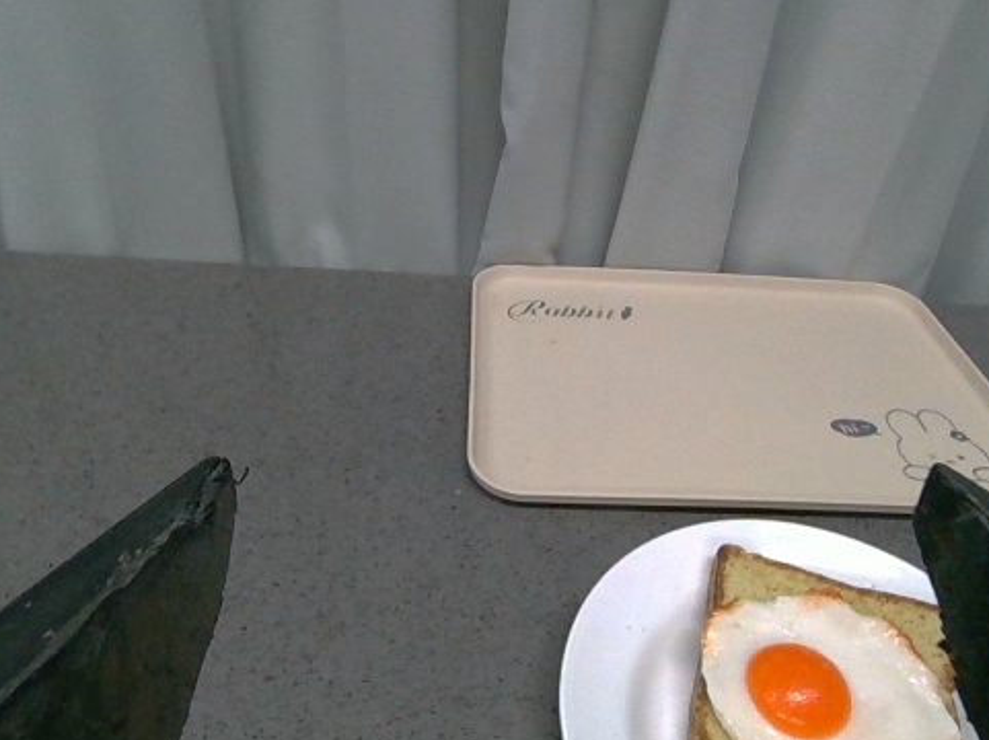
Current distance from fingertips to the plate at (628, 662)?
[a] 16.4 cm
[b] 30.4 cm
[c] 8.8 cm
[b]
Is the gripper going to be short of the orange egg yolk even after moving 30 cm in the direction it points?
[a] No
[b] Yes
[a]
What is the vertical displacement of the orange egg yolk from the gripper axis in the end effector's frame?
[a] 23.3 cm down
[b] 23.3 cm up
[a]
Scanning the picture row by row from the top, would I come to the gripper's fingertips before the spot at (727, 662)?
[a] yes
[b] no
[a]
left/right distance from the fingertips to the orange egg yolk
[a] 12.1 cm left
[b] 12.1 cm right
[b]
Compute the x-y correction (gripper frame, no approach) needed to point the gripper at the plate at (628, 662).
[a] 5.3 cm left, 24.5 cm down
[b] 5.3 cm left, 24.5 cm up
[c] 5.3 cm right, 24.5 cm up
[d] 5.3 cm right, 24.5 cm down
[d]
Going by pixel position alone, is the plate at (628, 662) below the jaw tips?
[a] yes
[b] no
[a]
